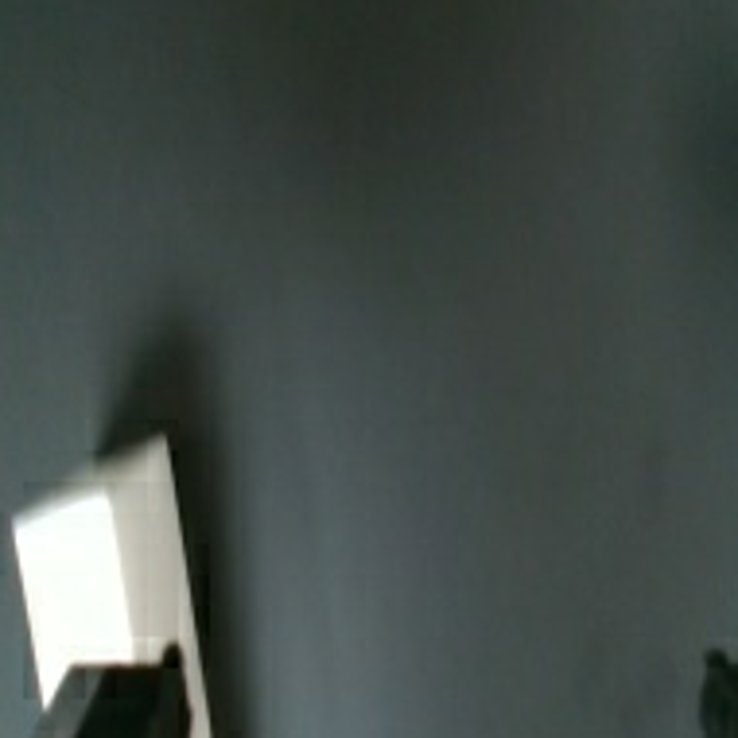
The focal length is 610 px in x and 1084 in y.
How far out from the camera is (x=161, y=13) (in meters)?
0.160

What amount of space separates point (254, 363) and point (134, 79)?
0.166 feet

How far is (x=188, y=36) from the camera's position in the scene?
6.30 inches

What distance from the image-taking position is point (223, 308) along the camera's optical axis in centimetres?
16.4

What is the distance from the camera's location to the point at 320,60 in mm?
158

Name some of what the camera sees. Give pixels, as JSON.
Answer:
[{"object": "white block", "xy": [99, 557]}]

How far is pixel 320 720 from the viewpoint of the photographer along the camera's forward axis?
0.545 ft

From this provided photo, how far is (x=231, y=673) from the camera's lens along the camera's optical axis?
0.169m

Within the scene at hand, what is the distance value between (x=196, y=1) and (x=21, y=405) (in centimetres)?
7.7

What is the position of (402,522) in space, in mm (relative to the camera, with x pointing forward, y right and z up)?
(164, 9, -23)

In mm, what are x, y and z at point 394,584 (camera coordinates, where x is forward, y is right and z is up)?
(164, 7, -33)

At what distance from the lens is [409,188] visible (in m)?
0.159

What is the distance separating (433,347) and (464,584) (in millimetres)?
37

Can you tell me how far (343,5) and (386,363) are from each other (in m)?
0.052

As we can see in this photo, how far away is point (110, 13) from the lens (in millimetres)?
161
